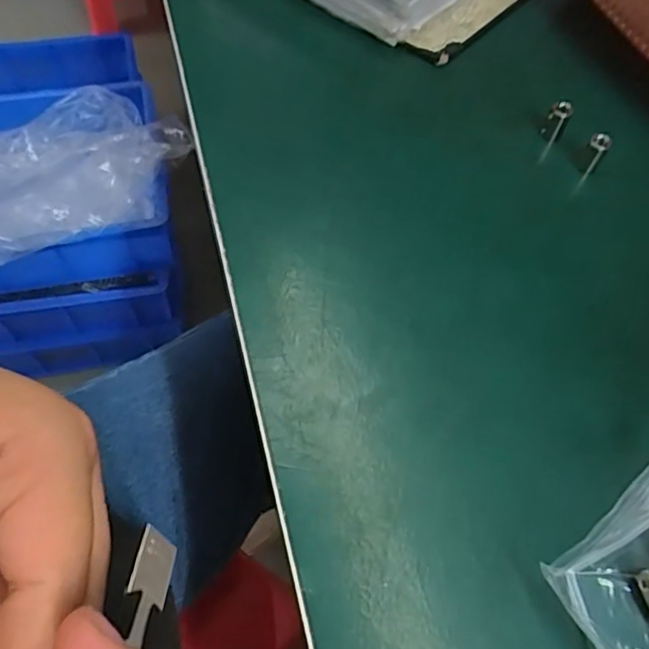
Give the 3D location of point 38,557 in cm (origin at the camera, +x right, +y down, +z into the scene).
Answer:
(-6.3, 5.1, 12.4)

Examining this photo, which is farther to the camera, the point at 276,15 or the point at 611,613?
the point at 276,15

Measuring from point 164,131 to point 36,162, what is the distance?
0.602 feet

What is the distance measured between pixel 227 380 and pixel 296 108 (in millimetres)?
196

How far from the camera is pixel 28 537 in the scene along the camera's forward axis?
126 mm

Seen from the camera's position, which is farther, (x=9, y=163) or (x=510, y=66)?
(x=9, y=163)

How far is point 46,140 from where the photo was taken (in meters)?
0.808

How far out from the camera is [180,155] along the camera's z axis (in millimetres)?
799

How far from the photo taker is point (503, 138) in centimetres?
27.4

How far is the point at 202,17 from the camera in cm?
32.9

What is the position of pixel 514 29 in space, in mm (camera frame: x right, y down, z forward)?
(106, -165, 317)

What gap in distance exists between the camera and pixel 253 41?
1.040 ft

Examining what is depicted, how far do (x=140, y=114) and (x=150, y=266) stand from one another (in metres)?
0.236

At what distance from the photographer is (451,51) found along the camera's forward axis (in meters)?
0.296

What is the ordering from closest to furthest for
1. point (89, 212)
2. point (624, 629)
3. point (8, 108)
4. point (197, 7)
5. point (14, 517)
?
point (14, 517) < point (624, 629) < point (197, 7) < point (89, 212) < point (8, 108)

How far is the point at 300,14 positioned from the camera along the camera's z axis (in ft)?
1.042

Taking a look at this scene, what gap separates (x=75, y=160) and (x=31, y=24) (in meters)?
1.012

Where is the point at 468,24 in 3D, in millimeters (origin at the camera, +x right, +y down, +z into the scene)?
(78, -164, 309)

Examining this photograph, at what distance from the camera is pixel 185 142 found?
81.6 cm

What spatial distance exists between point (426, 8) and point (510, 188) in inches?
4.38

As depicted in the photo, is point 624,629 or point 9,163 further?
point 9,163

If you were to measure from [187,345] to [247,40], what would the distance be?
8.83 inches

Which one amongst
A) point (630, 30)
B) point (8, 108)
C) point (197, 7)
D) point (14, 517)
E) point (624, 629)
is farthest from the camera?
point (8, 108)
